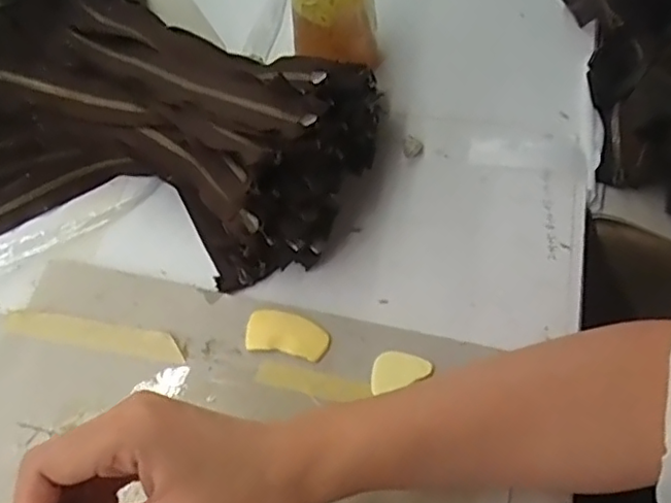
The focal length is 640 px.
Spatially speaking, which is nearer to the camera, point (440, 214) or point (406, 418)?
point (406, 418)

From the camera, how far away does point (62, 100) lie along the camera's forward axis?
18.55 inches

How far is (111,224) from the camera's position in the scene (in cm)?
46.5

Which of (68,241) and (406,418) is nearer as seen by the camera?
(406,418)

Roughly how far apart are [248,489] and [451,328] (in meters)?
0.185

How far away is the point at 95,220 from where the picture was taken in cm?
46.4

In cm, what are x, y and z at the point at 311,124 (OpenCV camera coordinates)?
(-1.4, -7.6, 38.5)

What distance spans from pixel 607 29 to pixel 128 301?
1.331 feet

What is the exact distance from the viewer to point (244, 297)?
0.427 metres

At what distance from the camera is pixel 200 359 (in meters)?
0.413

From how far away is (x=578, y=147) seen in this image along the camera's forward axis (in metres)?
0.456

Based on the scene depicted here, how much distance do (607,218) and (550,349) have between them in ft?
0.478

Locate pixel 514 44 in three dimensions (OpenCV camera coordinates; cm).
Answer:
(16.2, -18.7, 57.9)

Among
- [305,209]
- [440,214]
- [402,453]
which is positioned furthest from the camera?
[440,214]

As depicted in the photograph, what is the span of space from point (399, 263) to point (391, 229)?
29mm

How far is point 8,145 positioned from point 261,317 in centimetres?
24.3

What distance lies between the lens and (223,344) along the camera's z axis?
415 millimetres

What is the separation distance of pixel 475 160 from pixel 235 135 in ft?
0.575

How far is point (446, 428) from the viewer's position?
1.023ft

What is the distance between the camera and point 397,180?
46.5 centimetres

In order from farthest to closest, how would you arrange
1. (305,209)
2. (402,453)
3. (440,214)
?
(440,214) → (305,209) → (402,453)

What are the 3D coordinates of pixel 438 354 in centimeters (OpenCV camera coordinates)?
(6.4, 6.4, 40.1)
